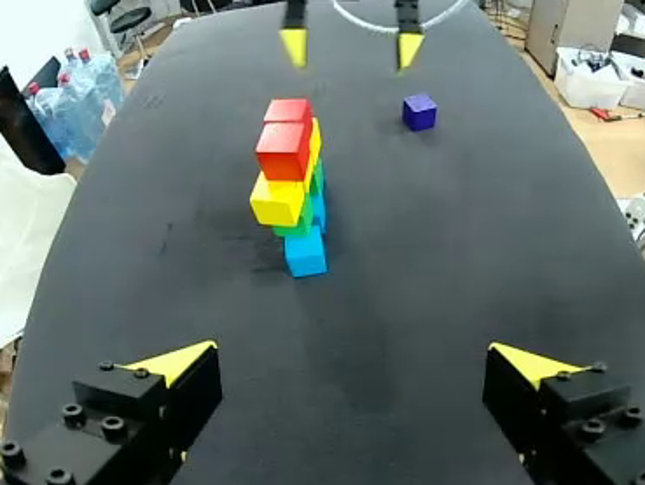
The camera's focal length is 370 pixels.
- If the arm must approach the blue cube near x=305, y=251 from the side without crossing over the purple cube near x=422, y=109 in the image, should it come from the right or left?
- left
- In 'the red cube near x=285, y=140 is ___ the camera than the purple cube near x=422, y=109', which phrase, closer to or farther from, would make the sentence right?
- closer to
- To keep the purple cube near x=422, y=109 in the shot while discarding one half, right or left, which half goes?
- left
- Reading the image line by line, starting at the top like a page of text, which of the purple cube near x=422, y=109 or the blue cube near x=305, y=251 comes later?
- the blue cube
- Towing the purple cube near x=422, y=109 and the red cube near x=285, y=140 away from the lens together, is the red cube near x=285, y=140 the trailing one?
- yes
